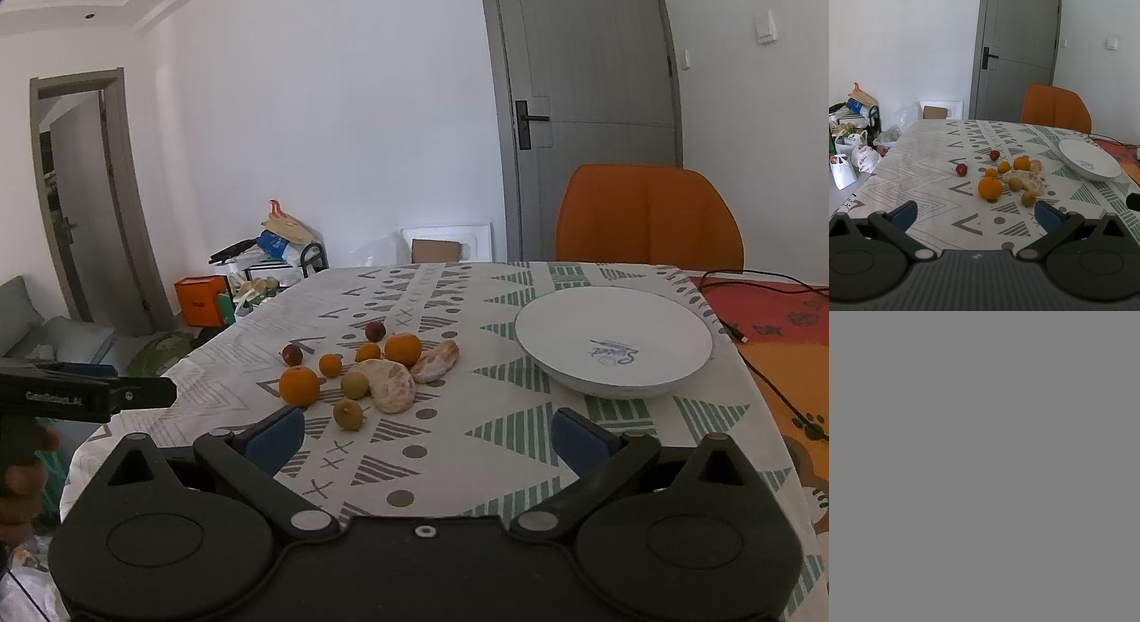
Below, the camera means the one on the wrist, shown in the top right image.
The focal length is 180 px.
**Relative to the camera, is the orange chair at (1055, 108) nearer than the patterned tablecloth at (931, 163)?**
No

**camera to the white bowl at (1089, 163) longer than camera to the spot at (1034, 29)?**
No

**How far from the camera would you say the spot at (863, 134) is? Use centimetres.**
The camera is 141.8 cm from the spot at (863, 134).

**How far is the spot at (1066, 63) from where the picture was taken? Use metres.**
It's 1.482 m away.

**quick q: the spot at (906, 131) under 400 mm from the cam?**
No

